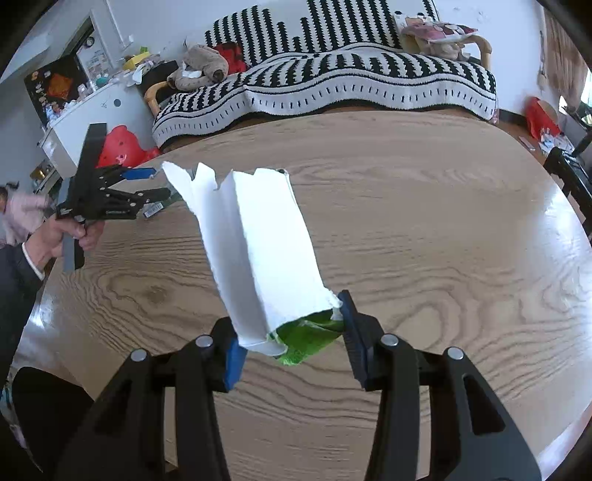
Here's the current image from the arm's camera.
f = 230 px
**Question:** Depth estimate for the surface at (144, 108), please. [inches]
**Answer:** It's 47.5 inches away.

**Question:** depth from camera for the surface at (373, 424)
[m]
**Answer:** The camera is 0.108 meters from the surface at (373, 424).

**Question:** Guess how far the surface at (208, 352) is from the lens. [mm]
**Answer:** 72 millimeters from the camera.

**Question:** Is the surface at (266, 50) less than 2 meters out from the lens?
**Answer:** yes

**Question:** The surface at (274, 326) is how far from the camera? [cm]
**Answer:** Roughly 8.1 centimeters from the viewpoint.

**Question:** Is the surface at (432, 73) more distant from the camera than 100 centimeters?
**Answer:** no

